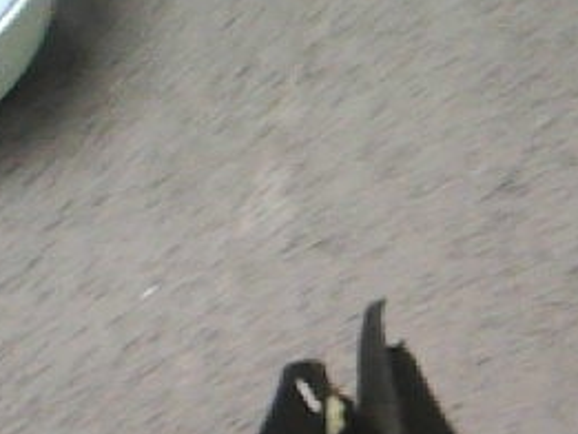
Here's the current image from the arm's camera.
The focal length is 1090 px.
[request] What's farther from the viewpoint: the spot at (353, 282) or the spot at (109, 12)?
[reply] the spot at (109, 12)
[request] What's farther from the viewpoint: the spot at (222, 397) or the spot at (463, 16)?
[reply] the spot at (463, 16)
[request] Where along the depth axis is the spot at (395, 164), counting from the camera?
[reply] The spot at (395, 164) sits about 14.1 inches away.
[request] How far off is the spot at (118, 229) from whoever took this picture?
[reply] Its depth is about 14.0 inches.
[request] Tell me how far into the scene the spot at (151, 69) sits, measured from the camera.
[reply] It's 15.2 inches away.
